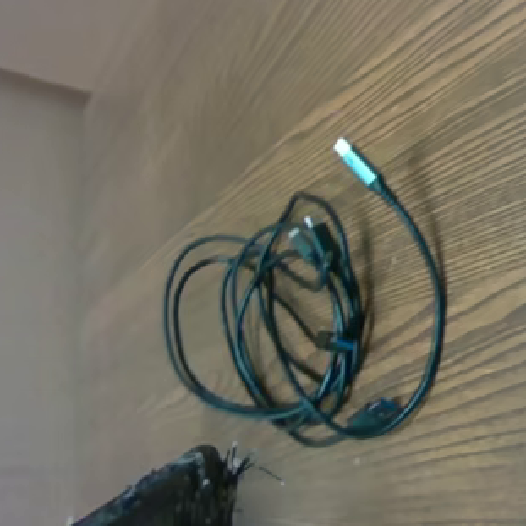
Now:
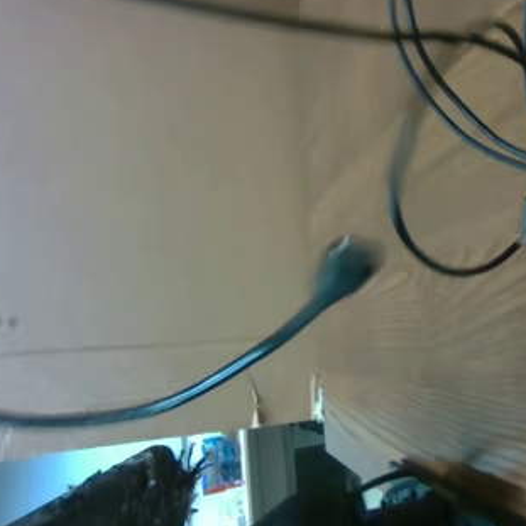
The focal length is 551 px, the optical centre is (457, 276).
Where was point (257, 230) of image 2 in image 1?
[10, 340]
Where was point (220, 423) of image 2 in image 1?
out of view
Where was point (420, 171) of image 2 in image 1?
[205, 282]
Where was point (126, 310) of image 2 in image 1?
out of view
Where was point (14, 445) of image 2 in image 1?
out of view
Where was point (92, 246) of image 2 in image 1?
out of view
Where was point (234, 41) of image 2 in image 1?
[1, 128]
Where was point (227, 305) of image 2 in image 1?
out of view
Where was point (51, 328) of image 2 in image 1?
out of view
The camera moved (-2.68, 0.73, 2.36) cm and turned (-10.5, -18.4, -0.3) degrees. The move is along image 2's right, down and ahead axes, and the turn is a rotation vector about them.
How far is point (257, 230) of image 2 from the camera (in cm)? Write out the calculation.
In image 1: (10, 340)
Lens distortion: too large to triangulate
Estimated depth ≈ 97.8 cm
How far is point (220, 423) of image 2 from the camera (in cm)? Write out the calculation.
In image 1: out of view, so can't triangulate
Estimated depth ≈ 90.2 cm
